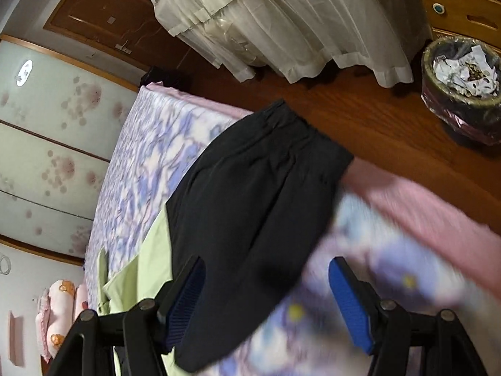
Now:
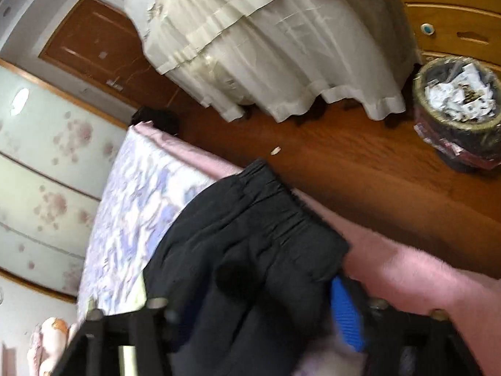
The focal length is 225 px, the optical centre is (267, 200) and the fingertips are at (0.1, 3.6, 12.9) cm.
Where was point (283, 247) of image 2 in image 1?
[298, 159]
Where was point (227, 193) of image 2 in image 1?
[252, 124]
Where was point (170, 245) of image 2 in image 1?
[198, 170]
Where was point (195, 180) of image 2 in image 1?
[220, 120]
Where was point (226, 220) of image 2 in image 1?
[250, 143]
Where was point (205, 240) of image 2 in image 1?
[232, 160]
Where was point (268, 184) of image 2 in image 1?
[287, 116]
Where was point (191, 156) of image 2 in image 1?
[212, 105]
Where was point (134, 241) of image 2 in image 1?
[154, 182]
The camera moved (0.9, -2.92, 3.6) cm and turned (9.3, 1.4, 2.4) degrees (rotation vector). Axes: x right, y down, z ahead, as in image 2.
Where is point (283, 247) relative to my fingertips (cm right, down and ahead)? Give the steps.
Same point in image 1: (298, 159)
Lens distortion: small
Corrected for the turn = (298, 159) rotated by (-9.3, -1.4, -2.4) degrees = (291, 195)
Disparity in y = 195 - 247 = -52 px
Pixels from centre = 195 - 200 = -5 px
Depth = (focal length * move down - pixels from centre * move ahead) / disparity = (225 * (-2.92) - (-5) * 3.6) / (-52) = (-657 - (-18)) / (-52) = -639 / (-52) = 12.3 cm
Right of the camera = (x - centre x) * depth / focal length = (283 - 267) * 12.3 / 225 = 0.9 cm
Down from the camera = (y - centre y) * depth / focal length = (247 - 200) * 12.3 / 225 = 2.6 cm
Offset = (right, down, depth) - fingertips = (0.9, 2.6, 12.3) - (0.1, 3.6, 12.9) = (0.8, -1.0, -0.6) cm
Would closing now pinch that exact spot? maybe
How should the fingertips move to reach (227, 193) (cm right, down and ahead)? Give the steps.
Same point in image 1: (252, 124)
Lens distortion: too large to triangulate
Depth by eye: about 14.7 cm
Right of the camera = (x - centre x) * depth / focal length = (227 - 267) * 14.7 / 225 = -2.6 cm
Down from the camera = (y - centre y) * depth / focal length = (193 - 200) * 14.7 / 225 = -0.5 cm
Offset = (right, down, depth) - fingertips = (-2.6, -0.5, 14.7) - (0.1, 3.6, 12.9) = (-2.7, -4.1, 1.8) cm
Would closing now pinch that exact spot? no
